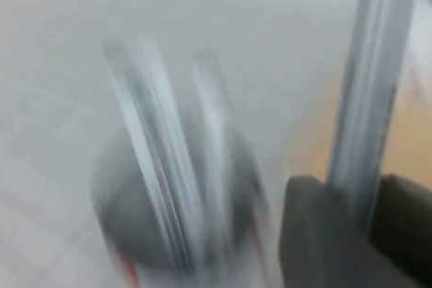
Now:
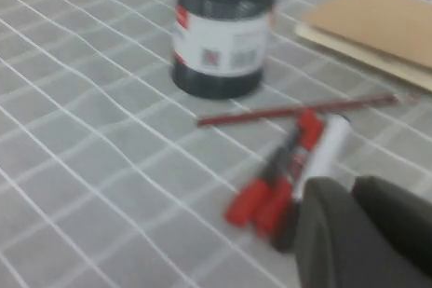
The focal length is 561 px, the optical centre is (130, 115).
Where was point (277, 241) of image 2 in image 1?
out of view
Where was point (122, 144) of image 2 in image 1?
out of view
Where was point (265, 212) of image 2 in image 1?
out of view
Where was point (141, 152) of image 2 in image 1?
out of view
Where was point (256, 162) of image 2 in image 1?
out of view
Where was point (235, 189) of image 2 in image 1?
out of view
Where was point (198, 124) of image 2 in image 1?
out of view
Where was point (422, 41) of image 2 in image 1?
out of view
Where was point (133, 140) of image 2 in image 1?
out of view
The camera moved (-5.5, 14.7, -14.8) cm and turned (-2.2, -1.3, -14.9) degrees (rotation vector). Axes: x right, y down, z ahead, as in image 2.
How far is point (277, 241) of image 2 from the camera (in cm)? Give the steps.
Same point in image 1: out of view, so can't triangulate
Estimated depth: about 35.1 cm
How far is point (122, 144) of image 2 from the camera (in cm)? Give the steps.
Same point in image 1: out of view, so can't triangulate
Estimated depth: about 43.6 cm
